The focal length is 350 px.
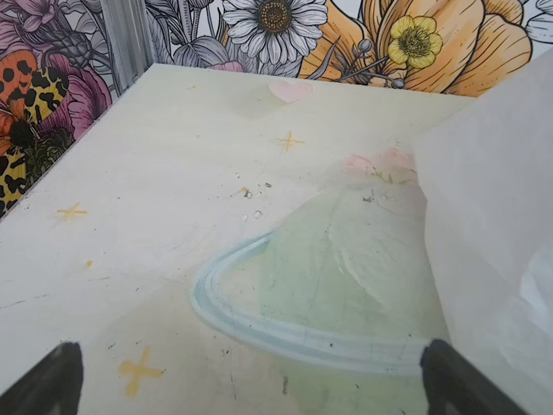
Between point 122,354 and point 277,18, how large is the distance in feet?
1.221

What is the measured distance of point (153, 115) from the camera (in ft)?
1.179

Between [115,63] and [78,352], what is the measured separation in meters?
0.440

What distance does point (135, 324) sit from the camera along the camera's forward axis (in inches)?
8.46

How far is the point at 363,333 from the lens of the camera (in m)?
0.219

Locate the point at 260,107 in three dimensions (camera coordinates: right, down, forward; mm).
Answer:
(-19, -104, 376)

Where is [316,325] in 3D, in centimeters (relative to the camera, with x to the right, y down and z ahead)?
(2.2, 6.4, 22.0)

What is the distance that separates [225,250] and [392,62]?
316 mm

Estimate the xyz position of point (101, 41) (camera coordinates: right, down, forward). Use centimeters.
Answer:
(-22.0, -19.4, 40.3)

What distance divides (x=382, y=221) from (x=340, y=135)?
0.348 feet

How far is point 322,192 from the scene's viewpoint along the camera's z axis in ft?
0.966

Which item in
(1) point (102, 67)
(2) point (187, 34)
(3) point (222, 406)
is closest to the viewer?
(3) point (222, 406)

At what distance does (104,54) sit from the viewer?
416 millimetres

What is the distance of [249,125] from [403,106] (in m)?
0.173

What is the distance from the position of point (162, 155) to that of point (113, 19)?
21.9 centimetres

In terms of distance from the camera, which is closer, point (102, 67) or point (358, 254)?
point (358, 254)

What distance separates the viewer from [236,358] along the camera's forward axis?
8.11 inches

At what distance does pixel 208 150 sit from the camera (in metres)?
0.325

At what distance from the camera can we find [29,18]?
0.299 metres

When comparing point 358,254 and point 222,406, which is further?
point 358,254

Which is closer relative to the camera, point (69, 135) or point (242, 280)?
point (242, 280)

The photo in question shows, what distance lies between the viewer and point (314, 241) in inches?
10.28

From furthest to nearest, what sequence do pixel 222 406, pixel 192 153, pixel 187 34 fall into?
1. pixel 187 34
2. pixel 192 153
3. pixel 222 406
